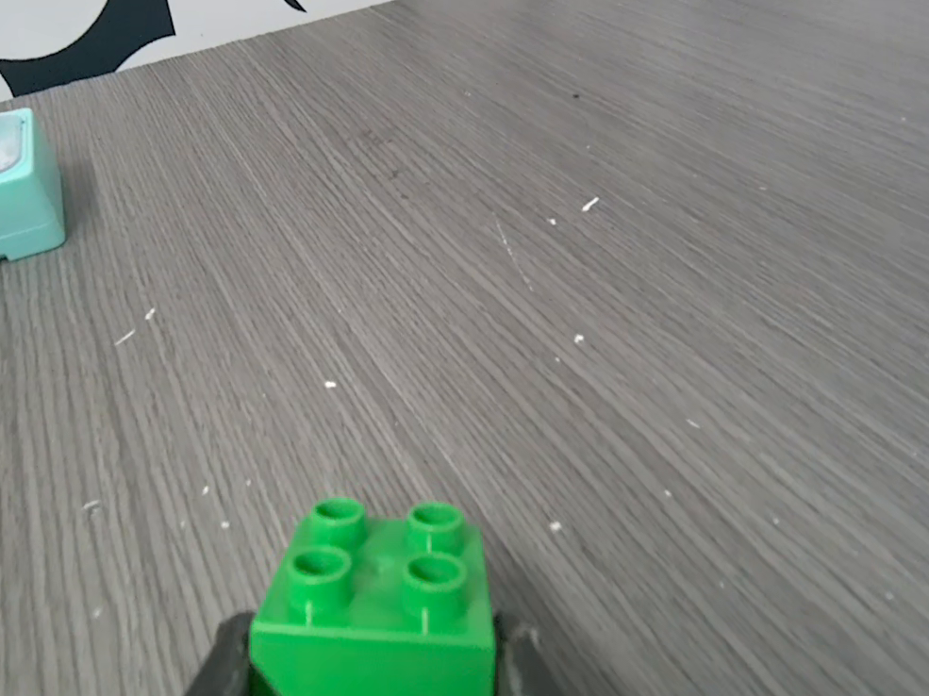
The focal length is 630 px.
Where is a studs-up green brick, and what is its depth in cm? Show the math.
Location: (370, 646)
Opposite edges: (255, 670), (493, 670)
Span in the image = 493 - 255 = 238 px
Physical span ~ 3.0 cm
Depth = focal length * physical span / span in the image = 630 * 3.0 / 238 = 7.9 cm
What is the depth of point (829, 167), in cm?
24.4
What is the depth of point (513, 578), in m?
0.133
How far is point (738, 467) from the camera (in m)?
0.149
